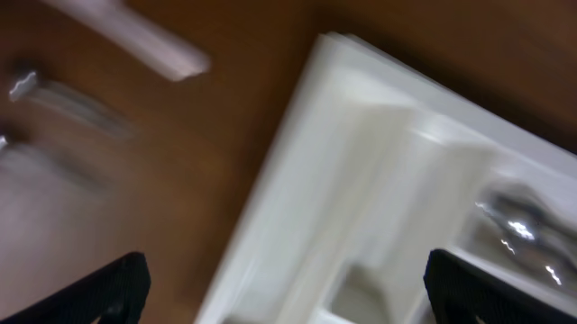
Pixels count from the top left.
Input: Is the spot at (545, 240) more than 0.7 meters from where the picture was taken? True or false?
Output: false
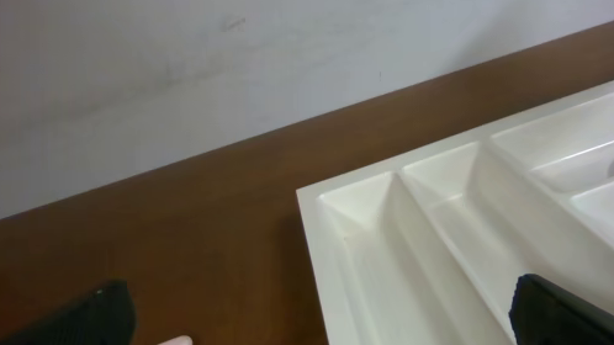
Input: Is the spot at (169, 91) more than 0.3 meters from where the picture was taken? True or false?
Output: true
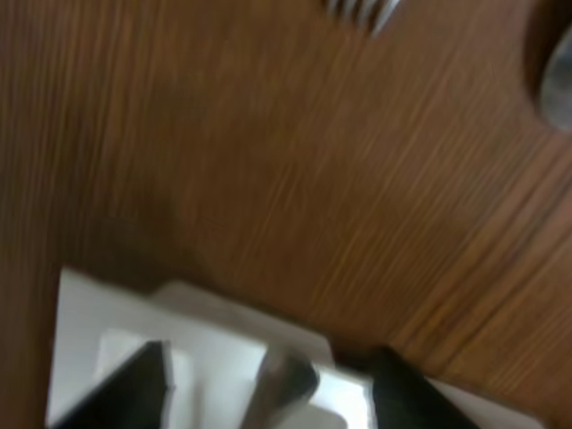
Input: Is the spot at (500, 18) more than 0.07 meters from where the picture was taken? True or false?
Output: true
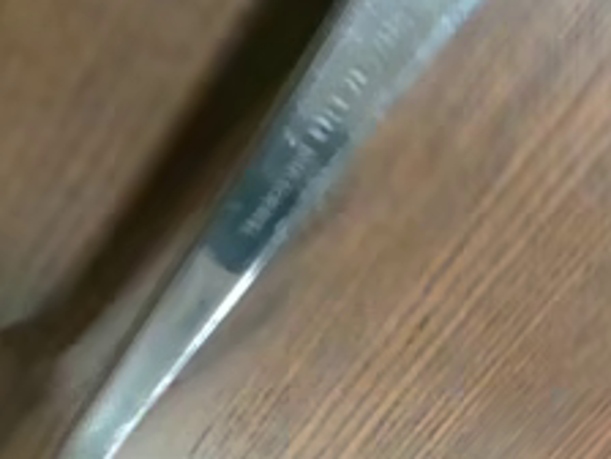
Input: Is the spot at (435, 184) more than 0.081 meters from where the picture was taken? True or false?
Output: true
